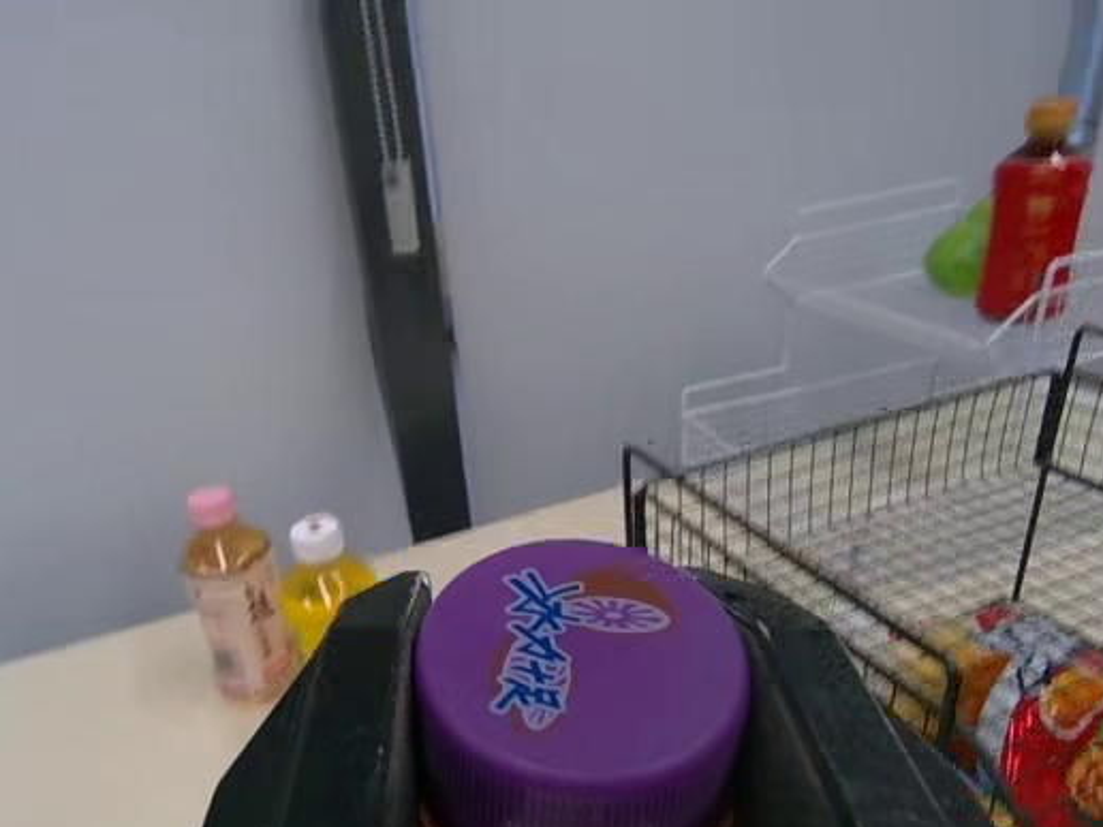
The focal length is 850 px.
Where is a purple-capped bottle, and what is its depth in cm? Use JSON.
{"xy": [584, 684], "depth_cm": 7.3}
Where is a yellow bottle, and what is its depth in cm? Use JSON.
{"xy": [332, 575], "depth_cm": 49.2}
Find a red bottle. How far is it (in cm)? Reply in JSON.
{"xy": [1044, 176], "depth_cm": 60.4}
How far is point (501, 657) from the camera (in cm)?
7.6
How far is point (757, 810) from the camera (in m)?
0.071
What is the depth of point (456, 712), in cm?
7.0
